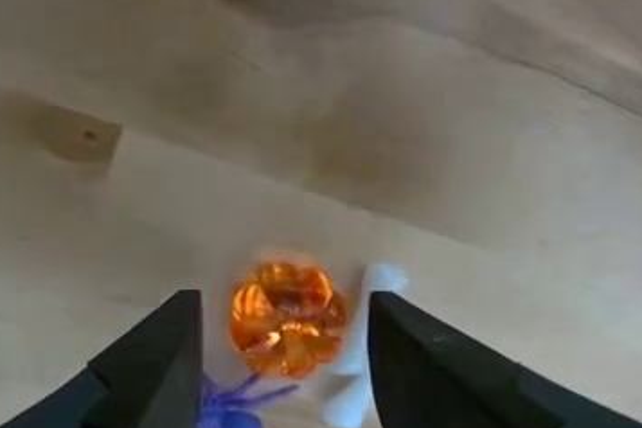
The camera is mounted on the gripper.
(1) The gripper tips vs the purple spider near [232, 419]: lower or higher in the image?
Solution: higher
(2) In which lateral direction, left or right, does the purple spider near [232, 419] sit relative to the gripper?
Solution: left
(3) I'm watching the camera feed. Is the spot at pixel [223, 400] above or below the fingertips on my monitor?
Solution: below
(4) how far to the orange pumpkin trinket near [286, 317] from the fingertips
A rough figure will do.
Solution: about 1 cm
